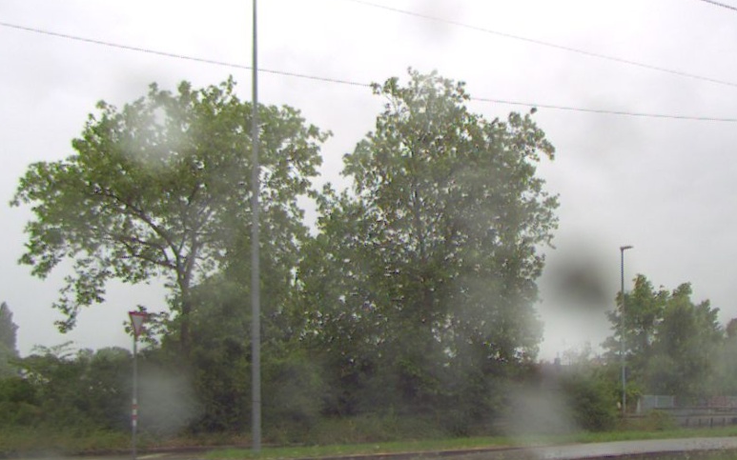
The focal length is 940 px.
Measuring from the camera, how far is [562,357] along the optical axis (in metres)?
43.5

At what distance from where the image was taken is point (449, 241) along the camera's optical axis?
38.3 meters

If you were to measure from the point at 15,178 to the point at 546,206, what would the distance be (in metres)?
21.2

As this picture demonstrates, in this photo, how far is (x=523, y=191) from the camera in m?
40.4

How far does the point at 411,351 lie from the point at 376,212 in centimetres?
672

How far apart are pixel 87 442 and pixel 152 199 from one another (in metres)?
7.98

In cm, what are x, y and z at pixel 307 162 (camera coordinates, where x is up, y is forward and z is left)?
(199, 3021, 191)

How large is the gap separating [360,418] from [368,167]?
9.36 m

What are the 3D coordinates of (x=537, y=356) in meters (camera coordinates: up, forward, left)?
(-5.52, 42.22, -7.67)

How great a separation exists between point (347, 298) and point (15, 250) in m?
12.2

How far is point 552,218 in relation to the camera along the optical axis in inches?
1554

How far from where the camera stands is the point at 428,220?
42769 mm

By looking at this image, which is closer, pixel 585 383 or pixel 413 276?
pixel 413 276

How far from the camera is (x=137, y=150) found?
27187 millimetres

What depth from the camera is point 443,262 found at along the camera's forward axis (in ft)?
121

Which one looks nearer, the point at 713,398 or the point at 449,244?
the point at 449,244

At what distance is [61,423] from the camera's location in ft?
89.3

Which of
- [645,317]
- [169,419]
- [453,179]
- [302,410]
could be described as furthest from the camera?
[645,317]

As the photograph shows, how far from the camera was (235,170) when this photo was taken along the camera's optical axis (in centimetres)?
2697

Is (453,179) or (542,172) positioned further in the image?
(453,179)

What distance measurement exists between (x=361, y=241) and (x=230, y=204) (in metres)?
8.77

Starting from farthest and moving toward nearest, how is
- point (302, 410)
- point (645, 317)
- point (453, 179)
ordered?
point (645, 317)
point (453, 179)
point (302, 410)

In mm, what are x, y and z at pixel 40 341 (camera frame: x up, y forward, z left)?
(-3462, 30169, 10607)
